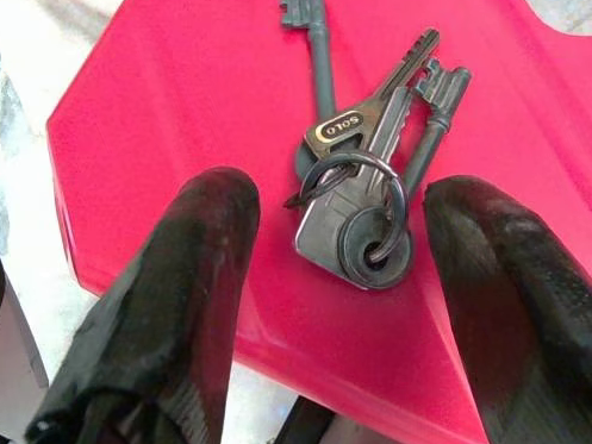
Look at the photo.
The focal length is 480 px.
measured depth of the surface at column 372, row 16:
13.2 cm
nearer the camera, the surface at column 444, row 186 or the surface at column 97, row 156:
The surface at column 444, row 186
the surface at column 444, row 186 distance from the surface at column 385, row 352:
3.7 cm
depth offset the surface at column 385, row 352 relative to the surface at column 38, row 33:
-62.8 cm
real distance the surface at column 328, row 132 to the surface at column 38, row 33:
76.7 cm
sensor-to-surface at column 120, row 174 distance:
12.6 cm
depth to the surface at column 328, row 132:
12.1 cm
